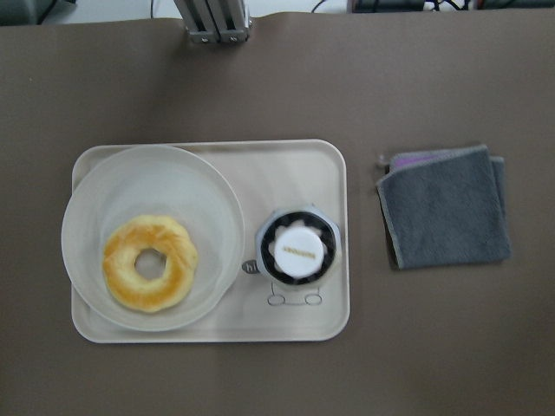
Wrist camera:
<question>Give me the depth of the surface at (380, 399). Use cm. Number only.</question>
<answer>43.7</answer>
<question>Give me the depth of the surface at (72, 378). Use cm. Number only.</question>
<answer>45.3</answer>
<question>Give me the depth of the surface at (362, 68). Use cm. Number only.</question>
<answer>45.7</answer>
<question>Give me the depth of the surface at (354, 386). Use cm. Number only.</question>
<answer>43.9</answer>
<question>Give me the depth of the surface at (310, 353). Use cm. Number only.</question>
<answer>44.2</answer>
